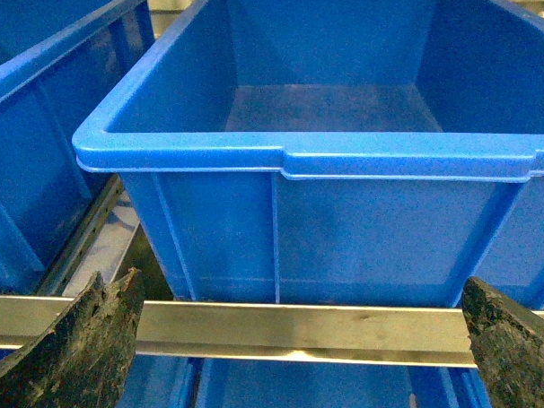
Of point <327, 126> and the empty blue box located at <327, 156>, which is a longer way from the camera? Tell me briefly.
That would be point <327, 126>.
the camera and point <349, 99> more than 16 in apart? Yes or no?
Yes
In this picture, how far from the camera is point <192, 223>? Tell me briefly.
Estimated at 9 in.
